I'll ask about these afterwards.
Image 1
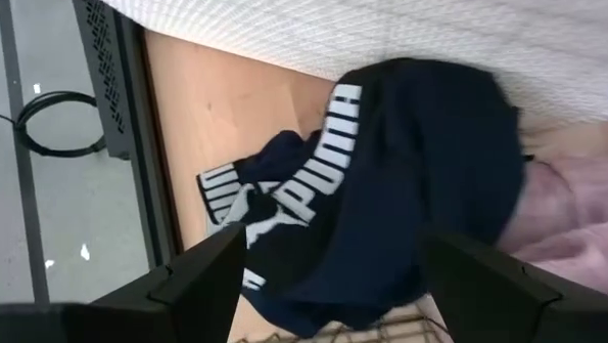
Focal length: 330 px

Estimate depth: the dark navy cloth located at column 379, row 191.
0.145 metres
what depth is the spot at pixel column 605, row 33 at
0.093 metres
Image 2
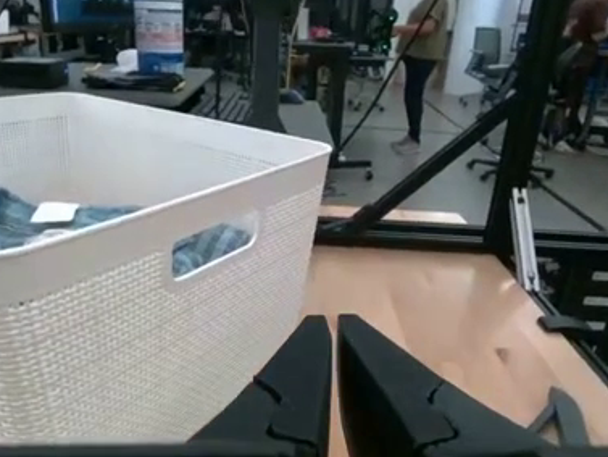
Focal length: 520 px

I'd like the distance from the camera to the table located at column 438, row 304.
0.652 metres
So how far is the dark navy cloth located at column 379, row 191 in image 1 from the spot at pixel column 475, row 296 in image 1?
0.072 metres
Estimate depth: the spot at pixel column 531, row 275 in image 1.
0.068 metres
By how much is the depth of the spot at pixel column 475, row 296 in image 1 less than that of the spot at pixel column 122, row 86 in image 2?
1.068 metres
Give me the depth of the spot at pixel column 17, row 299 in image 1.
1.281 metres
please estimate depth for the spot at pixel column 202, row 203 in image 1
0.258 metres
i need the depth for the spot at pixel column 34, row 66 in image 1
1.385 metres
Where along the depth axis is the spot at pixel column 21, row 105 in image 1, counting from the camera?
1.378 metres
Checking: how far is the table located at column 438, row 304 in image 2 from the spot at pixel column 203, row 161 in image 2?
0.339 metres
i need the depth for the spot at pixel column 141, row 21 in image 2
1.211 metres
